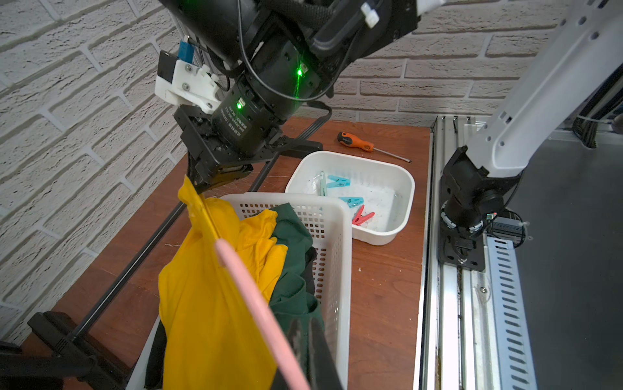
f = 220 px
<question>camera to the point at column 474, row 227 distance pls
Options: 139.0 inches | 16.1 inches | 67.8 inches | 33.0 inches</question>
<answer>16.1 inches</answer>
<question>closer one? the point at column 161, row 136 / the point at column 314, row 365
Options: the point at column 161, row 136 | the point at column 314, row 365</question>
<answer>the point at column 314, row 365</answer>
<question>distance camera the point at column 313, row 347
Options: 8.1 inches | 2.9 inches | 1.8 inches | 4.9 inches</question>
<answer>2.9 inches</answer>
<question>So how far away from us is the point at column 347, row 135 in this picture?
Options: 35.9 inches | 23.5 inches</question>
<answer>23.5 inches</answer>
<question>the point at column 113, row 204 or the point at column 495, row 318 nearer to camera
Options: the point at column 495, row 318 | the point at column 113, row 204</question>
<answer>the point at column 495, row 318</answer>
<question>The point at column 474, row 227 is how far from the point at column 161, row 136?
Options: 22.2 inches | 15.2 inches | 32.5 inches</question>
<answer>32.5 inches</answer>
